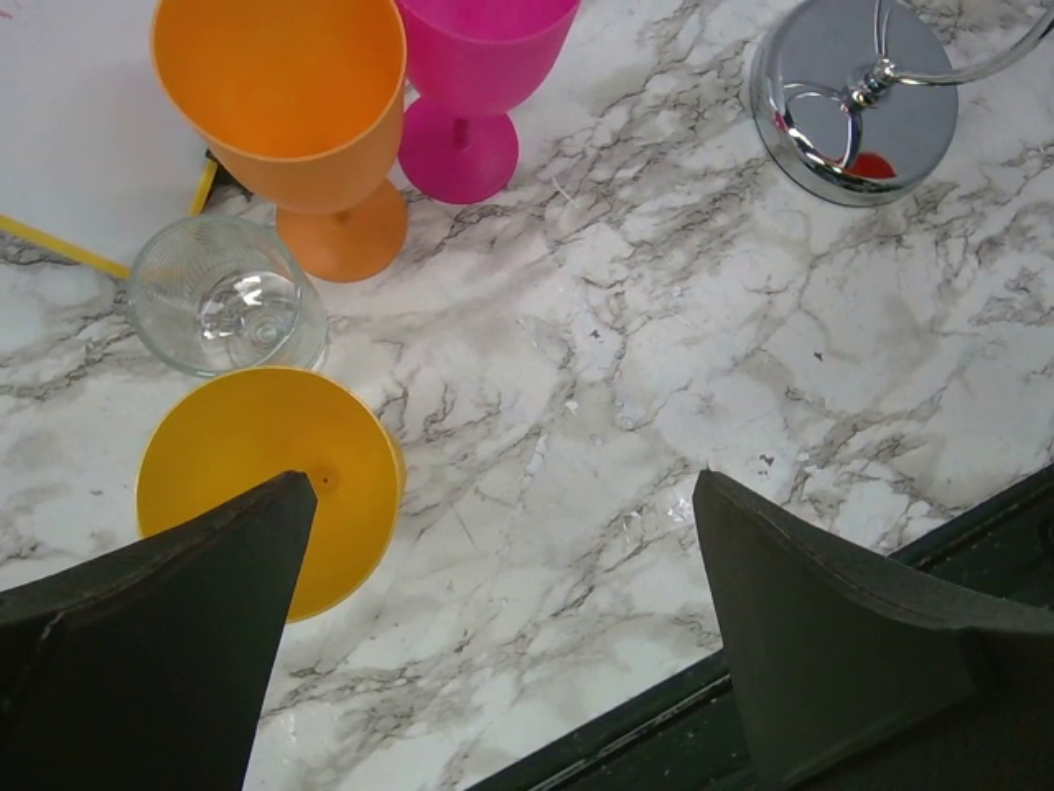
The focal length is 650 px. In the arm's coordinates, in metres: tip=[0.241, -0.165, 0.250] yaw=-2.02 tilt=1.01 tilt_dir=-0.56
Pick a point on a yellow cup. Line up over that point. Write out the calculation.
Yellow cup: pixel (254, 424)
Spot straight below the gripper: (451, 485)
Offset right in the picture ≈ -0.078 m
Offset up in the picture ≈ 0.022 m
Picture right, in the arm's axes = (cos(yaw), sin(yaw)) = (cos(-2.02), sin(-2.02)) = (-0.434, -0.901)
Picture up, in the arm's axes = (-sin(yaw), cos(yaw)) = (0.901, -0.434)
Move = offset right * picture right + offset up * picture up = -0.078 * (-0.434, -0.901) + 0.022 * (0.901, -0.434) = (0.054, 0.061) m
Goal = tip + move = (0.241, -0.165) + (0.054, 0.061) = (0.295, -0.104) m
Distance to move = sqrt(0.054^2 + 0.061^2) = 0.081 m
Already lined up (within 0.02 m)? 0.081 >= 0.02, so no
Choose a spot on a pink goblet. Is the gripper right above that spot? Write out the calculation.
Pink goblet: pixel (481, 56)
Spot straight below the gripper: (451, 485)
Offset right in the picture ≈ 0.001 m
Offset up in the picture ≈ 0.160 m
Picture right, in the arm's axes = (cos(yaw), sin(yaw)) = (cos(-2.02), sin(-2.02)) = (-0.434, -0.901)
Picture up, in the arm's axes = (-sin(yaw), cos(yaw)) = (0.901, -0.434)
Move = offset right * picture right + offset up * picture up = 0.001 * (-0.434, -0.901) + 0.160 * (0.901, -0.434) = (0.144, -0.070) m
Goal = tip + move = (0.241, -0.165) + (0.144, -0.070) = (0.385, -0.235) m
Distance to move = sqrt(0.144^2 + (-0.070)^2) = 0.160 m
Lined up (within 0.02 m)? 0.160 >= 0.02, so no
